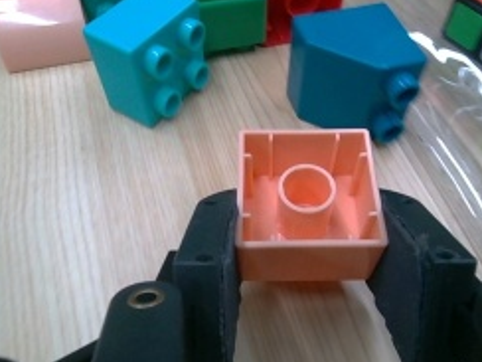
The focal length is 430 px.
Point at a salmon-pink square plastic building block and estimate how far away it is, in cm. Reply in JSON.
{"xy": [321, 250], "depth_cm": 8.1}
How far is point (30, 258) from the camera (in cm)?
11.9
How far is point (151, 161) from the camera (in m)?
0.138
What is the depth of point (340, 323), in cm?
11.1
